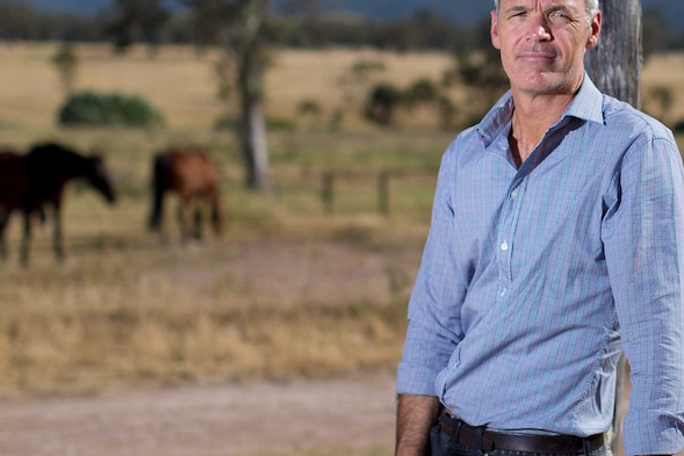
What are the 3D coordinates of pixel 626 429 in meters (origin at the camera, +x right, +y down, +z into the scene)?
(0.55, 0.39, 1.90)

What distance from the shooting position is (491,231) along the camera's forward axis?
2.18 meters

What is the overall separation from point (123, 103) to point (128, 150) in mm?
15628

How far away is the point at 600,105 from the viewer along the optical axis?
6.89 feet

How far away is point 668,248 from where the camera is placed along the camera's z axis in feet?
6.29

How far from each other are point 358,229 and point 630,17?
40.6 ft

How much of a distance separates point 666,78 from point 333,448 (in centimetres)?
6902

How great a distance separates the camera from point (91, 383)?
23.7 ft

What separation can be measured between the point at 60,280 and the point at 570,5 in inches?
400

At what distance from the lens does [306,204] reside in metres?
20.6

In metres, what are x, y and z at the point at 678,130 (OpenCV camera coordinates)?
(15.62, -4.53, 45.84)

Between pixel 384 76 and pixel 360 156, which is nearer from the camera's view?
pixel 360 156

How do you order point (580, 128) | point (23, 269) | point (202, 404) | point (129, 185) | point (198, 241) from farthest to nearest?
point (129, 185)
point (198, 241)
point (23, 269)
point (202, 404)
point (580, 128)

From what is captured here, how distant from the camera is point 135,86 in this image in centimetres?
6555

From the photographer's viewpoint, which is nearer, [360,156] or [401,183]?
[401,183]

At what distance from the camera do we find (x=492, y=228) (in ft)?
7.16

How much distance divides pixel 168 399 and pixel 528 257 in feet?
16.8

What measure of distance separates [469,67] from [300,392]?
115 feet

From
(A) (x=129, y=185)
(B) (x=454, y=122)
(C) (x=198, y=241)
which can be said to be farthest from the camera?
(B) (x=454, y=122)

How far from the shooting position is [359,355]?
766 centimetres

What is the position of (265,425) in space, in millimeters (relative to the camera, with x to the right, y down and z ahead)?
(-472, 1220, 6270)

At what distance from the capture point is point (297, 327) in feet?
27.0

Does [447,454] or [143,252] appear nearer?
[447,454]
